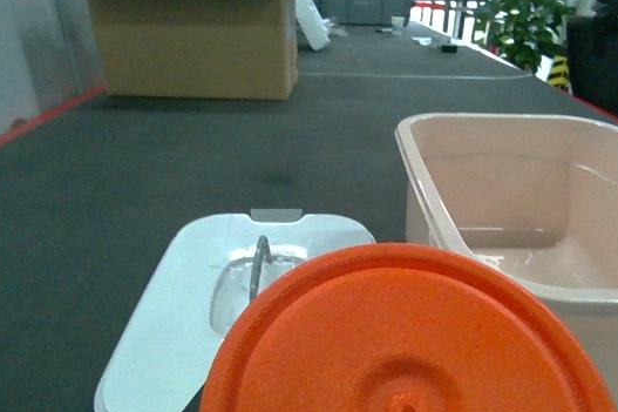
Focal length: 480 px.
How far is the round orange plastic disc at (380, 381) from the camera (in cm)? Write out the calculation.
Real span ≈ 5.4 cm
Endpoints: (208, 381), (602, 381)
Span in the image = 602 - 208 = 394 px
Distance = focal length × real span / span in the image = 480 × 5.4 / 394 = 6.6 cm
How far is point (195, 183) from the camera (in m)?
0.731
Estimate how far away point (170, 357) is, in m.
0.391
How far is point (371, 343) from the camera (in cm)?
6.6
